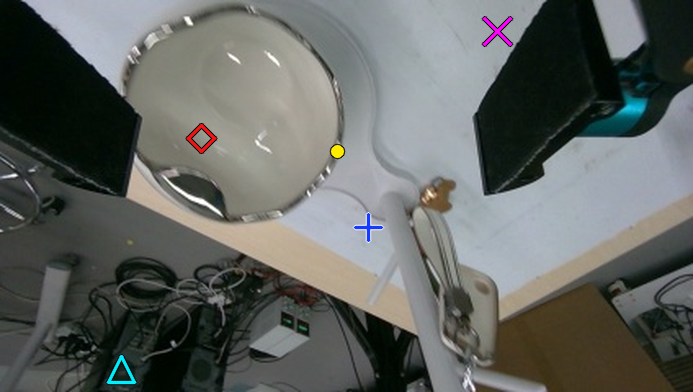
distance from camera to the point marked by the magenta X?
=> 27.4 cm
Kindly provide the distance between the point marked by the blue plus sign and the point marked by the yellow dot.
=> 18.3 cm
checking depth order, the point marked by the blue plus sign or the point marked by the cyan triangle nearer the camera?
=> the point marked by the blue plus sign
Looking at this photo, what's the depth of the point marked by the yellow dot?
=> 22.6 cm
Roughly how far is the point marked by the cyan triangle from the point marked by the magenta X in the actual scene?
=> 157.5 cm
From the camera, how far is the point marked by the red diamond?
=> 24.4 cm
